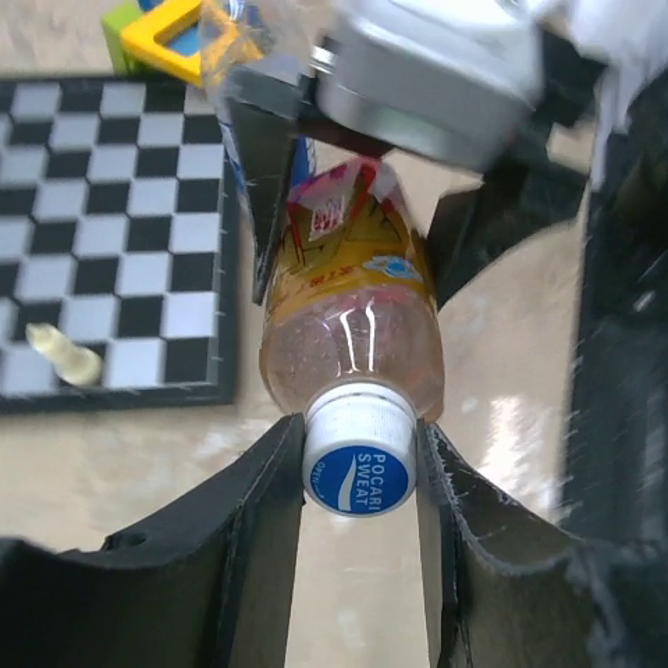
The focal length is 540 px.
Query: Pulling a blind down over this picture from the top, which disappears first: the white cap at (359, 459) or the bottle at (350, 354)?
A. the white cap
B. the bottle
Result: B.
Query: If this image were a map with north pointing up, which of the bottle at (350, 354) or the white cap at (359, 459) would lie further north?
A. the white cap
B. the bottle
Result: B.
